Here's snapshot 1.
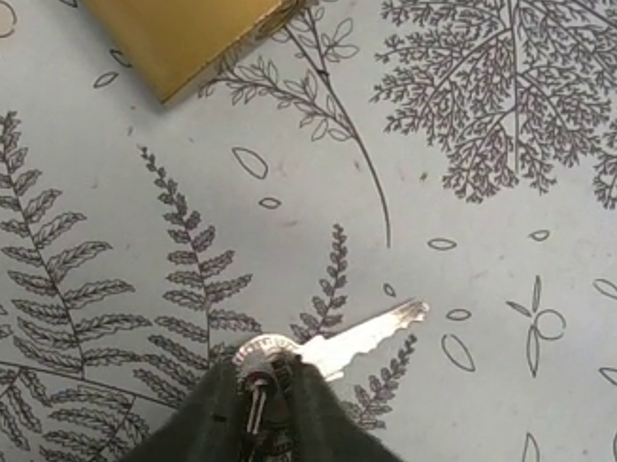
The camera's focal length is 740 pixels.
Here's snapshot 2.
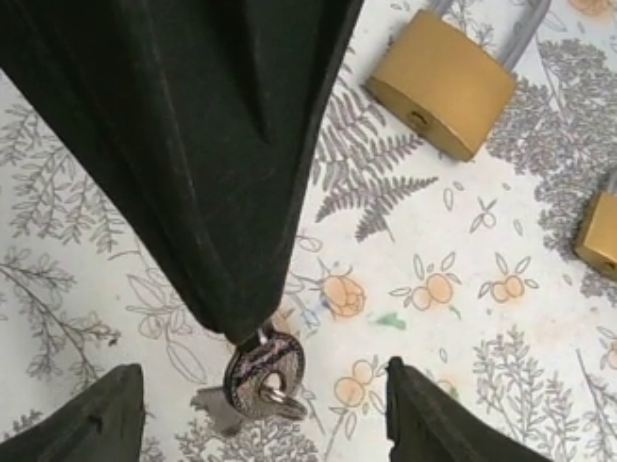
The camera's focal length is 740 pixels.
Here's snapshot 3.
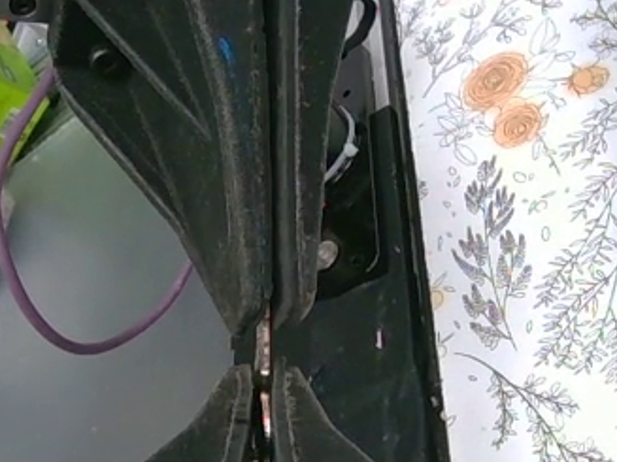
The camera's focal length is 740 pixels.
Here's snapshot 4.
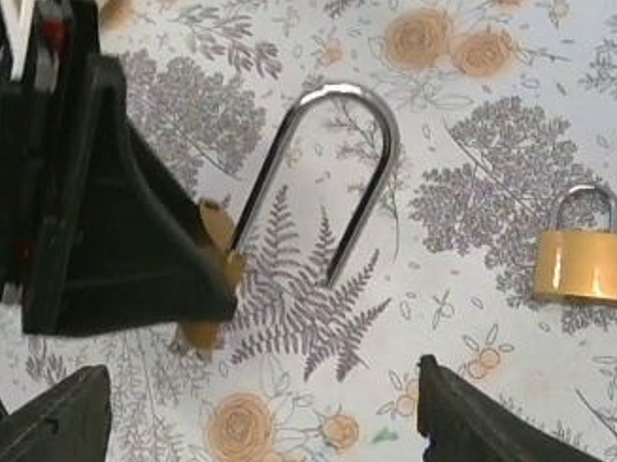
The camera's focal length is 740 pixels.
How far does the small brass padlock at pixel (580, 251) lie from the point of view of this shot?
335 millimetres
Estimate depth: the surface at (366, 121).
421 millimetres
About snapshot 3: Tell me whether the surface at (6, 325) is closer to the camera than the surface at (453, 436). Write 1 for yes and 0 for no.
0
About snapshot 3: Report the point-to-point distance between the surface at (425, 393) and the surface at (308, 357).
81 millimetres
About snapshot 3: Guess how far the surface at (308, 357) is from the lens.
407 millimetres
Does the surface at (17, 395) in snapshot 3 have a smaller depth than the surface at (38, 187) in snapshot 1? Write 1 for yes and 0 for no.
0
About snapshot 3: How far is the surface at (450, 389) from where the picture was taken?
335 millimetres
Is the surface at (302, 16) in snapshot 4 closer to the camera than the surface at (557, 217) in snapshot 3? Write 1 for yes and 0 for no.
0
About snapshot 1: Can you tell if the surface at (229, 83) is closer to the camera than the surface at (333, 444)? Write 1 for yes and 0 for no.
0
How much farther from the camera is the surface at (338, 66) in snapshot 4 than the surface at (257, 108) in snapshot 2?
321 millimetres
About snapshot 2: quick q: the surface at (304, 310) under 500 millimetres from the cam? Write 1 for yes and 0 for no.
1
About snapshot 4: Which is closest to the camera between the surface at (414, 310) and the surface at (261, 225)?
the surface at (414, 310)
